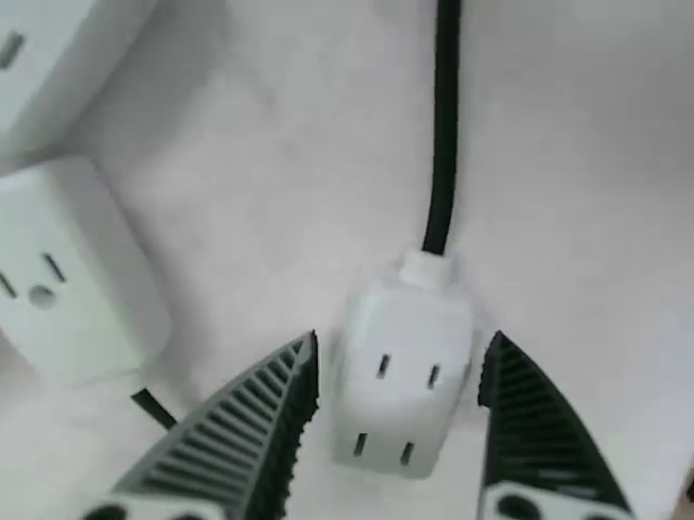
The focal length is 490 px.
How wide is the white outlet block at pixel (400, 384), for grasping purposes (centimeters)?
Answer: 3.6 centimeters.
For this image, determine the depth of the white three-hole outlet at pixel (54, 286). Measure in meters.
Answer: 0.116 meters.
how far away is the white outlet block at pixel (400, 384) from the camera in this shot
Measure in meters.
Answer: 0.124 meters.
